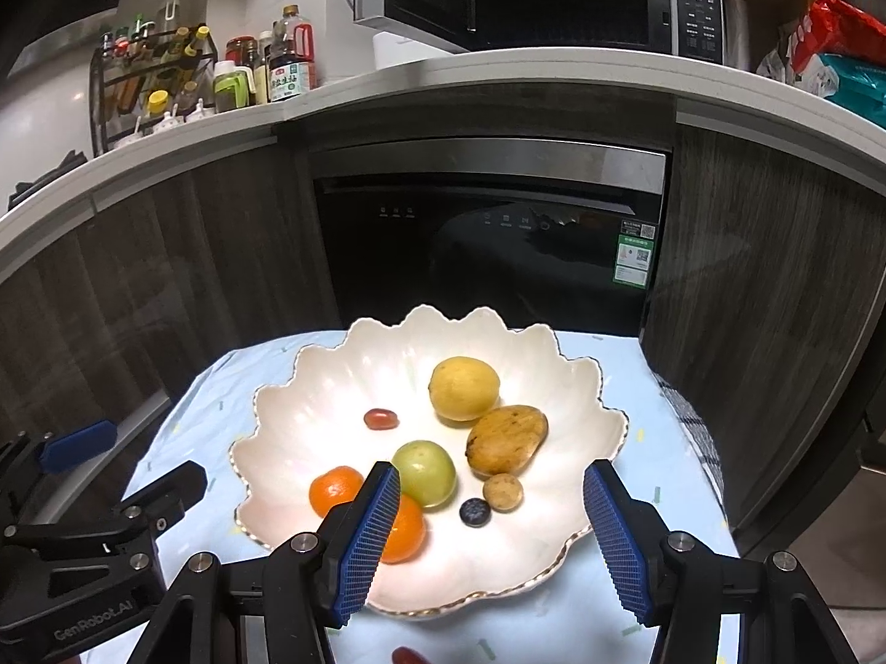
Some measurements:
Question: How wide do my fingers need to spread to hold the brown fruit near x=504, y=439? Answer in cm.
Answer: 4.8 cm

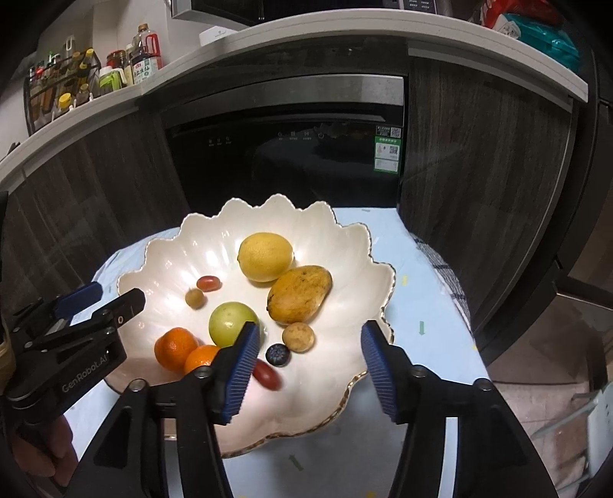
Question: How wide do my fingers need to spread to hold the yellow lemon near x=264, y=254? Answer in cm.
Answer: 5.9 cm

